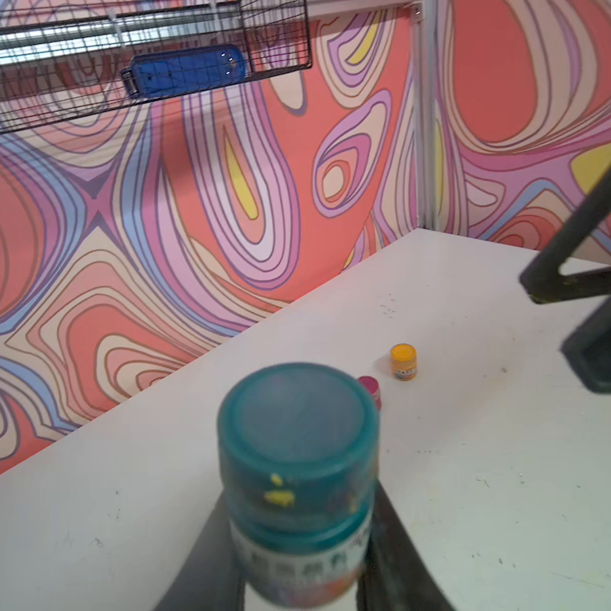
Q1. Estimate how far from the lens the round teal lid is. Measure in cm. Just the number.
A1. 6.8

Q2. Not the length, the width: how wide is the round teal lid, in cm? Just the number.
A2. 2.9

